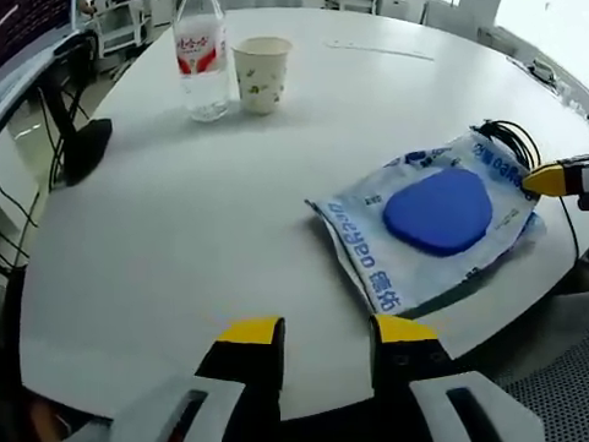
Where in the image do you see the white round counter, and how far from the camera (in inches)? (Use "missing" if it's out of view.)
(210, 219), 8 inches
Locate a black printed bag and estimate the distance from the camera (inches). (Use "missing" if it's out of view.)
missing
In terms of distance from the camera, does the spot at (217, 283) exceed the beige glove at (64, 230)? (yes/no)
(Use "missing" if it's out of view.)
missing
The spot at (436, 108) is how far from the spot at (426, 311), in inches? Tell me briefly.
About 12 inches apart.
